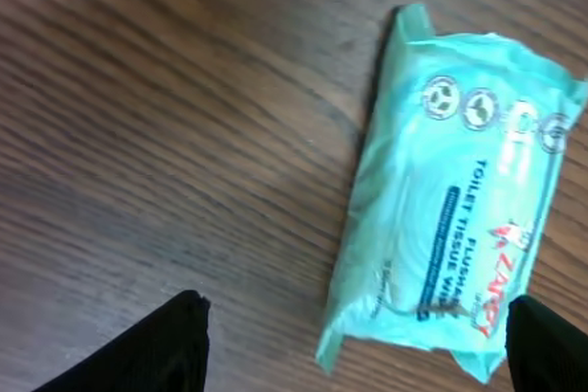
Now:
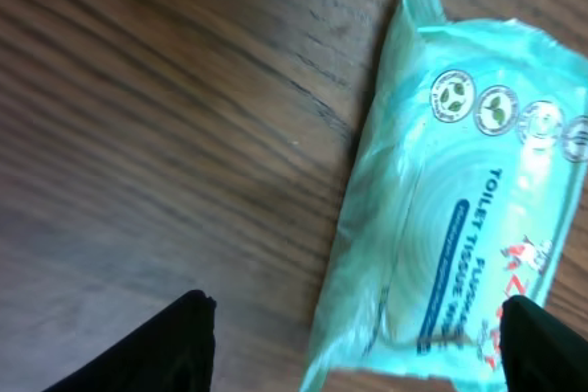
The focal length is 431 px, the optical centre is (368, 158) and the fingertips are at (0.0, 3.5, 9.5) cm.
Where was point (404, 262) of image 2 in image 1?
[404, 239]
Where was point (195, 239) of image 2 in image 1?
[228, 222]
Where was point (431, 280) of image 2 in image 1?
[428, 255]
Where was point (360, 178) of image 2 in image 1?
[365, 168]
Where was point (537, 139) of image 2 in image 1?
[516, 133]
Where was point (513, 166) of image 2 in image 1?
[496, 156]
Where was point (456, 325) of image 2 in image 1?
[452, 296]
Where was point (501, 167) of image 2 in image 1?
[486, 158]
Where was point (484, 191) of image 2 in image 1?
[472, 179]
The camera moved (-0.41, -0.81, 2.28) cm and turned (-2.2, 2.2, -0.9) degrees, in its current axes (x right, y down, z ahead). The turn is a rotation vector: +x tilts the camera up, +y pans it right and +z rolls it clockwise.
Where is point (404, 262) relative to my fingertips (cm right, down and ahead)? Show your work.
Same point in image 1: (404, 239)
Lens distortion: small
Corrected for the turn = (404, 239) rotated by (2.2, -2.2, 0.9) degrees = (386, 222)
Parallax in y = 222 - 262 = -40 px
Pixels from centre = 222 - 158 = 64 px
Depth = (focal length * move down - pixels from centre * move ahead) / parallax = (431 * (-0.81) - 64 * 2.28) / (-40) = (-349.11 - 145.92) / (-40) = -495.03 / (-40) = 12.4 cm
Right of the camera = (x - centre x) * depth / focal length = (404 - 368) * 12.4 / 431 = 1.0 cm
Down from the camera = (y - centre y) * depth / focal length = (262 - 158) * 12.4 / 431 = 3.0 cm
From the fingertips = (right, down, depth) - fingertips = (1.0, 3.0, 12.4) - (0.0, 3.5, 9.5) = (1.0, -0.5, 2.9) cm
If I closed now, would that point be between the fingertips? no
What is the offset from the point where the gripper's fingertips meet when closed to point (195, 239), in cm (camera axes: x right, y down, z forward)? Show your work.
Same point in image 1: (228, 222)
Lens distortion: small
Corrected for the turn = (228, 222) rotated by (2.2, -2.2, 0.9) degrees = (209, 204)
Parallax in y = 204 - 239 = -35 px
Pixels from centre = 204 - 158 = 46 px
Depth = (focal length * move down - pixels from centre * move ahead) / parallax = (431 * (-0.81) - 46 * 2.28) / (-35) = (-349.11 - 104.88) / (-35) = -453.99 / (-35) = 13.0 cm
Right of the camera = (x - centre x) * depth / focal length = (195 - 368) * 13.0 / 431 = -5.2 cm
Down from the camera = (y - centre y) * depth / focal length = (239 - 158) * 13.0 / 431 = 2.4 cm
From the fingertips = (right, down, depth) - fingertips = (-5.2, 2.4, 13.0) - (0.0, 3.5, 9.5) = (-5.2, -1.1, 3.5) cm
If I closed now, would that point be between the fingertips? no
